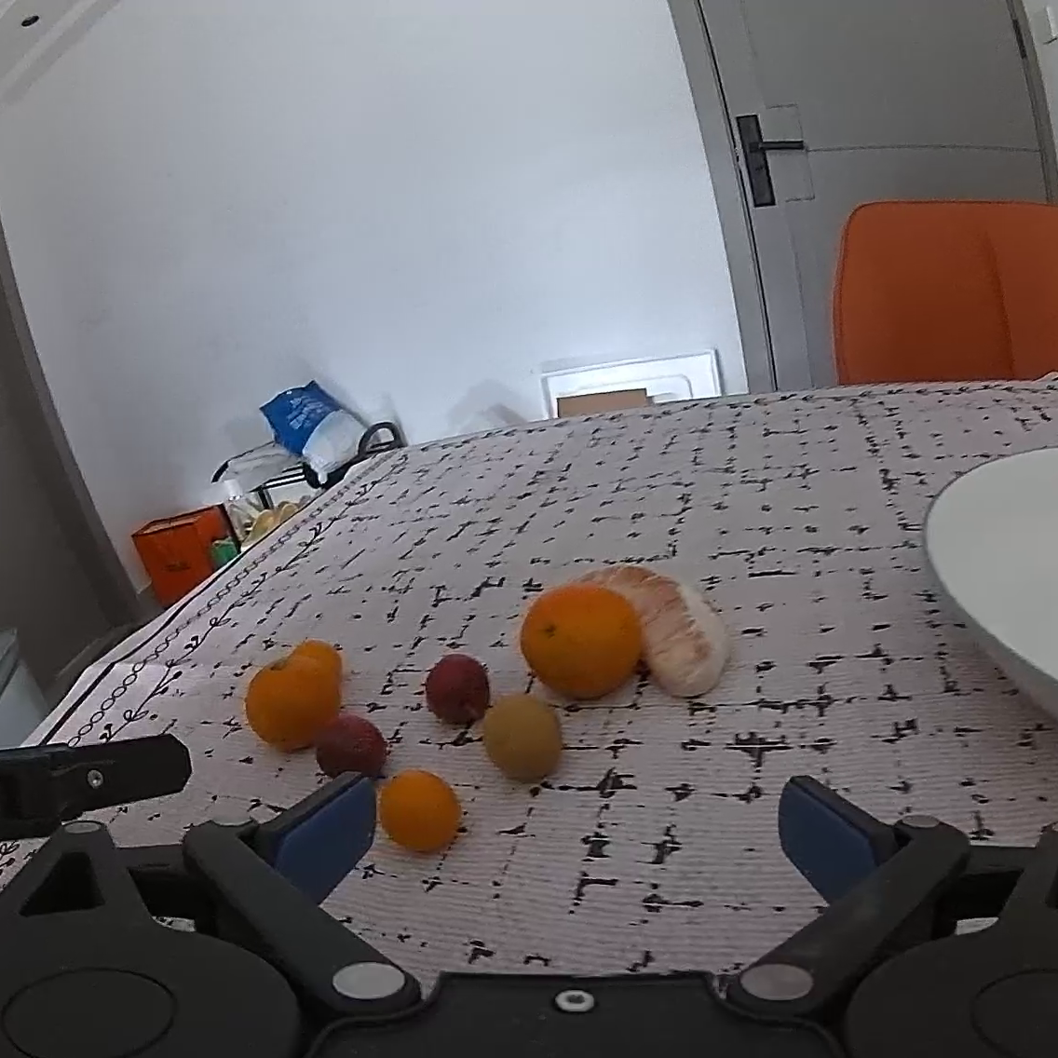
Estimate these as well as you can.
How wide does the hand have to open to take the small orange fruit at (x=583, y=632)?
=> about 4.2 cm
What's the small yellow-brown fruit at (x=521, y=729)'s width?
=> about 2.5 cm
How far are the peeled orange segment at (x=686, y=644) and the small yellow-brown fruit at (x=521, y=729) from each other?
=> about 6.8 cm
